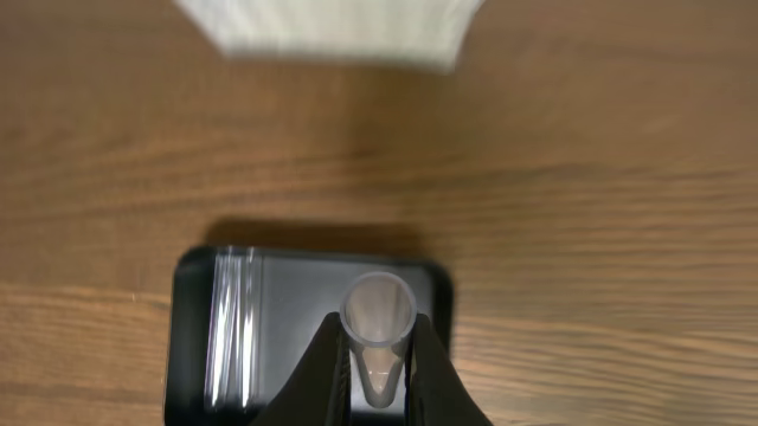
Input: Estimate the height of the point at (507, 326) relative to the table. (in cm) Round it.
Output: approximately 0 cm
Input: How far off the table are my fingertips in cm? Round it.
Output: approximately 19 cm
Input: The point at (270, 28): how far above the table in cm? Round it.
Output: approximately 2 cm
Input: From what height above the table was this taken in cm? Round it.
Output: approximately 29 cm
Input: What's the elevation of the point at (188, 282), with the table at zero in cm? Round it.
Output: approximately 3 cm
